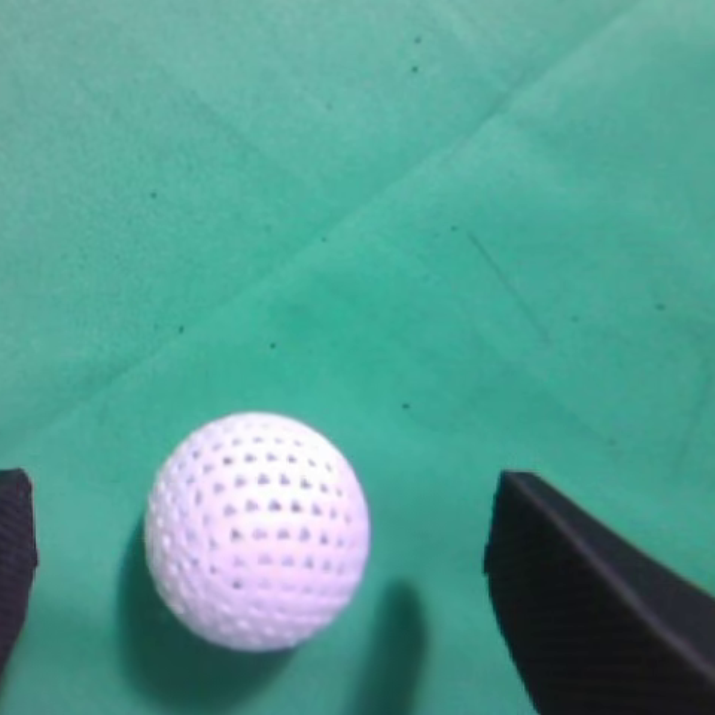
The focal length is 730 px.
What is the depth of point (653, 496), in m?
0.166
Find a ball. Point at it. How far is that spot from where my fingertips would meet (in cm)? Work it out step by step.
Where the fingertips would meet: at (268, 525), depth ≈ 12.0 cm
Ball: at (256, 529), depth ≈ 11.4 cm
Ahead = object depth - fingertip depth = 11.4 - 12.0 = -0.6 cm
Right of the fingertips ≈ -0.2 cm
Down from the fingertips ≈ -0.1 cm
Distance = √(ahead² + right² + down²) = √((-0.6)² + (-0.2)² + (-0.1)²) = 0.6 cm
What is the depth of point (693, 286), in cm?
16.7
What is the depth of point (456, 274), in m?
0.161
